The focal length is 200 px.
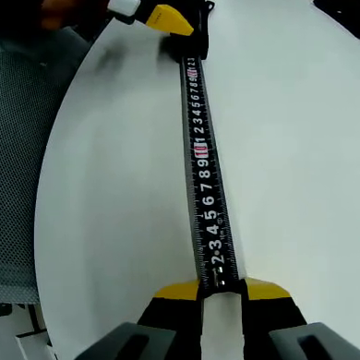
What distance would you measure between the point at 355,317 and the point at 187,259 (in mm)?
152

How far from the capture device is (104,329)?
0.393 feet

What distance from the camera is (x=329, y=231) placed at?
11.3 centimetres

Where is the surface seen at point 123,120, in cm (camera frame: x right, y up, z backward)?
(-5.9, 6.0, -18.8)

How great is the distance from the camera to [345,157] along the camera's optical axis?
0.130 meters

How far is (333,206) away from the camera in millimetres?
119

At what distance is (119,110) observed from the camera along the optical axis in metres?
0.195

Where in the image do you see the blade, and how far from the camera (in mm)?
[202, 164], 138 mm

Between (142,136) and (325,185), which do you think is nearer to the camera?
(325,185)

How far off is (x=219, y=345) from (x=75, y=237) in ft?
0.482

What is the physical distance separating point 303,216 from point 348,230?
0.149 ft

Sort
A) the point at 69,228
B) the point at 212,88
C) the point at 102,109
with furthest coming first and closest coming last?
the point at 102,109 > the point at 212,88 > the point at 69,228

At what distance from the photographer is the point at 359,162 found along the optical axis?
125 mm

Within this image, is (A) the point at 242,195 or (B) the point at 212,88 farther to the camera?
(B) the point at 212,88

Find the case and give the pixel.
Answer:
[190, 12]

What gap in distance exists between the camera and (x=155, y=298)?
81 mm

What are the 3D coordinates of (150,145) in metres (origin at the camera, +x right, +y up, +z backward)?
(-0.026, 0.030, -0.170)

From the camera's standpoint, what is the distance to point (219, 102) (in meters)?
0.174

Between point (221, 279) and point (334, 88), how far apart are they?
239 millimetres
